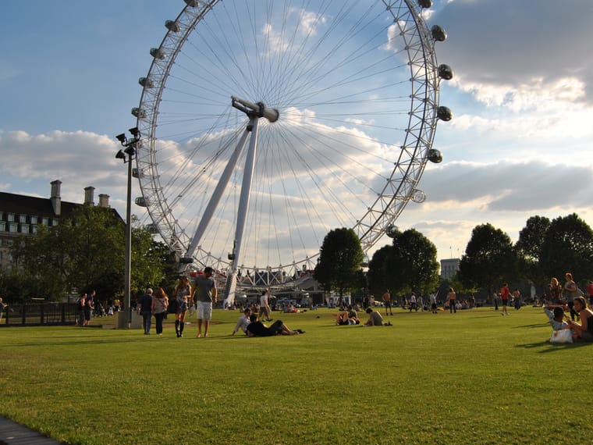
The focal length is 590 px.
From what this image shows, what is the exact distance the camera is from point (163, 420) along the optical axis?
6.07m

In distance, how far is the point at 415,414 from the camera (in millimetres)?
5968

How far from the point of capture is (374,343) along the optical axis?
50.0 ft

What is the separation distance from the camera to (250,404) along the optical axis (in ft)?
22.2

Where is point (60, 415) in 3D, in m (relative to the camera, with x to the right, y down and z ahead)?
(-2.50, 2.05, 6.40)

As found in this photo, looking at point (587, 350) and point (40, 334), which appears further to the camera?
point (40, 334)

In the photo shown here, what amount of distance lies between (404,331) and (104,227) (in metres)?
44.1

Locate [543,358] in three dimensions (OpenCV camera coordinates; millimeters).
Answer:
(4289, 2364, 10247)

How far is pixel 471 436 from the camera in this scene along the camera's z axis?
16.6ft

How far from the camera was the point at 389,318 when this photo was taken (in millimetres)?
37604

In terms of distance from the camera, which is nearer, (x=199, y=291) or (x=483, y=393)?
(x=483, y=393)

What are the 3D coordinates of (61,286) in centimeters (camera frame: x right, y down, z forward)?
(-2301, 622, 5877)

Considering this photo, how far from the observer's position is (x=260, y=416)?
20.0 ft

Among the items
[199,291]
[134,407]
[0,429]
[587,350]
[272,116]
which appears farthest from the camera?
[272,116]

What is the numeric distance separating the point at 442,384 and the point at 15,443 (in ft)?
16.5

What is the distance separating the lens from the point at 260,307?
42.0m

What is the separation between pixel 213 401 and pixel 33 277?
72.6m

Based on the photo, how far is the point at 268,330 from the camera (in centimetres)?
1961

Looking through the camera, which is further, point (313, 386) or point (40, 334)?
point (40, 334)

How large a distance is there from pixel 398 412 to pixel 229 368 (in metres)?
4.60

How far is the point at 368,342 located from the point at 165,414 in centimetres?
992

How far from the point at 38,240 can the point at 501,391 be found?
2299 inches

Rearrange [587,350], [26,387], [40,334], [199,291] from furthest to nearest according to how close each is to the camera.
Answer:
[40,334]
[199,291]
[587,350]
[26,387]
